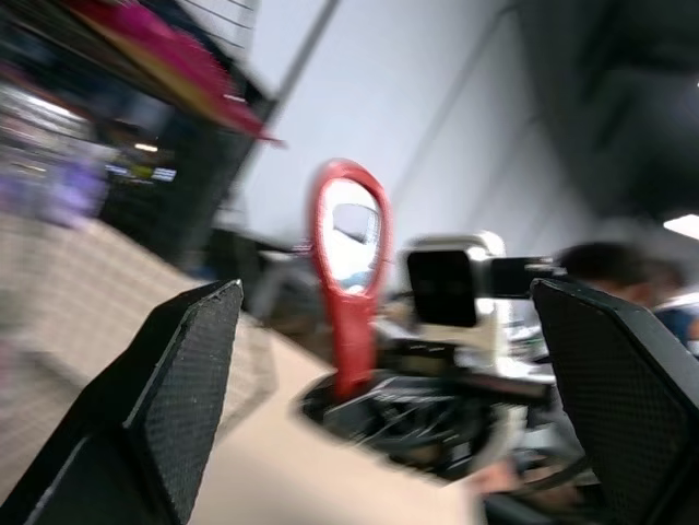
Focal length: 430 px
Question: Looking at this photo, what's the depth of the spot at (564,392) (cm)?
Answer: 8.6 centimeters

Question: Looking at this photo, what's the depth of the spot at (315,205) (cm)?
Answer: 12.7 centimeters

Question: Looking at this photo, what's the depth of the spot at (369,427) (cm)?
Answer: 14.2 centimeters

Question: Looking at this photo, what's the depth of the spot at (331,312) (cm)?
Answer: 13.5 centimeters

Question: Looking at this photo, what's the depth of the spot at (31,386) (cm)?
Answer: 27.5 centimeters

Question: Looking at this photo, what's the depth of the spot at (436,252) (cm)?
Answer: 20.3 centimeters

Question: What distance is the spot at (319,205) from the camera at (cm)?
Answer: 12.8 centimeters

